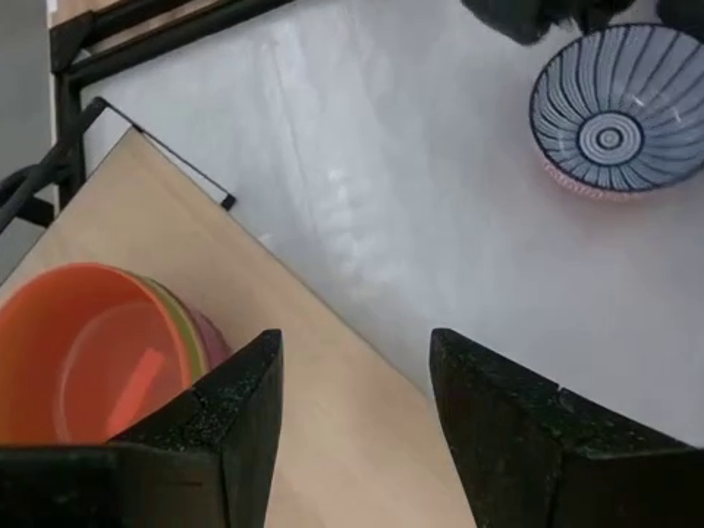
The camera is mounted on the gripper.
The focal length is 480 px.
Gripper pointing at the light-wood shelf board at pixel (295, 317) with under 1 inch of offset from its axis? No.
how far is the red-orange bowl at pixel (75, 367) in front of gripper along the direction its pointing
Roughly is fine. 12 centimetres.
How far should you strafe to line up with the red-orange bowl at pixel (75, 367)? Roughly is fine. Left: 14 centimetres.
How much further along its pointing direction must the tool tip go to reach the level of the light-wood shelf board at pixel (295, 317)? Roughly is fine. 13 centimetres.
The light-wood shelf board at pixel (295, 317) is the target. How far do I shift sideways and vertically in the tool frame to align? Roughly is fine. Left: 2 centimetres, down: 5 centimetres.
